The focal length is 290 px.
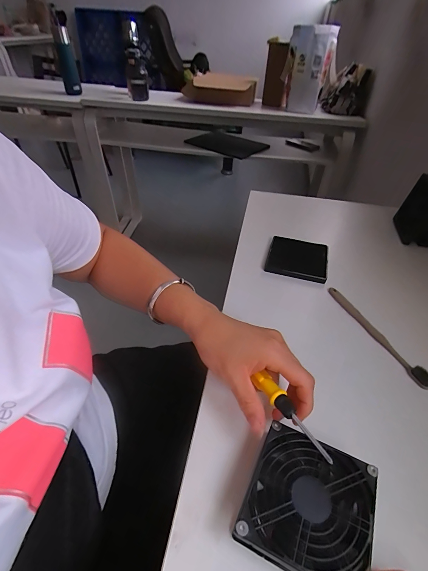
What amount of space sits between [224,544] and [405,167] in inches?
59.49

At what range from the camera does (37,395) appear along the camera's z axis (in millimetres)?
223

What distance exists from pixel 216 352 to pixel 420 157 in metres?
1.366

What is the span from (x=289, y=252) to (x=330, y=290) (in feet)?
0.362

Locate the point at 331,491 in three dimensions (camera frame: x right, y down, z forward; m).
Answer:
(0.092, 0.163, 0.222)

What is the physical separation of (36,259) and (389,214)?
652 mm

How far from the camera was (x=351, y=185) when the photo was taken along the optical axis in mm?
1474

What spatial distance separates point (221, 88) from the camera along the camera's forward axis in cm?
131.9

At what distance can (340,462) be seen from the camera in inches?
9.36

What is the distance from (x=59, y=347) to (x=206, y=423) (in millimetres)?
160

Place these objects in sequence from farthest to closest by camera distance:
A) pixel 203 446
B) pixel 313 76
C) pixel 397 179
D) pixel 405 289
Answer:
pixel 397 179 > pixel 313 76 > pixel 405 289 > pixel 203 446

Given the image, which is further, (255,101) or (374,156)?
(255,101)

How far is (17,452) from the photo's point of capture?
218mm

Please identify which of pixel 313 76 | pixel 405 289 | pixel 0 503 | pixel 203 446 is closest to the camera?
pixel 0 503

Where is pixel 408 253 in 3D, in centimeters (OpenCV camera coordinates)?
(36.8, -5.9, 55.4)

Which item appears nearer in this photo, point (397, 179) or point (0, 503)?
point (0, 503)

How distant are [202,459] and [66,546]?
0.608 feet

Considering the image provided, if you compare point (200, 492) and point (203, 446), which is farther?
point (203, 446)

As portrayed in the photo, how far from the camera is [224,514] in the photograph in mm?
234

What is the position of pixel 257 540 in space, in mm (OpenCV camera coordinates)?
(31, 181, 198)

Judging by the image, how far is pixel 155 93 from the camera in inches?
54.49

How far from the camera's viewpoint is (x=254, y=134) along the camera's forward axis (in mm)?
1614

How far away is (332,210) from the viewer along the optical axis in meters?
0.667
